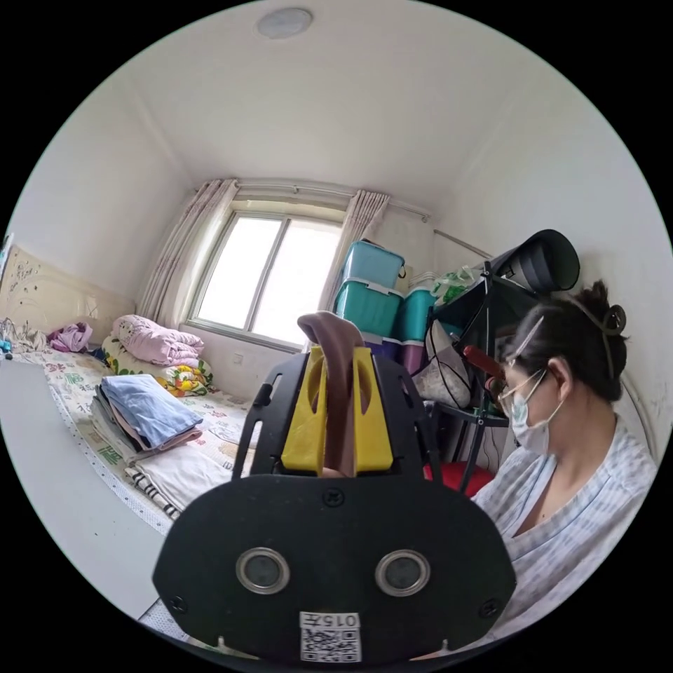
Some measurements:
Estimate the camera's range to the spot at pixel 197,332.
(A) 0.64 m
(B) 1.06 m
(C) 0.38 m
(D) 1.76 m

D

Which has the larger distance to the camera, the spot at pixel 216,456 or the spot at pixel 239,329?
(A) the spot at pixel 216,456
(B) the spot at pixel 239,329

B

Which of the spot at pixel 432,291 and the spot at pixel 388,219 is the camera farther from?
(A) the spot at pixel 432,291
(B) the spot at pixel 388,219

B

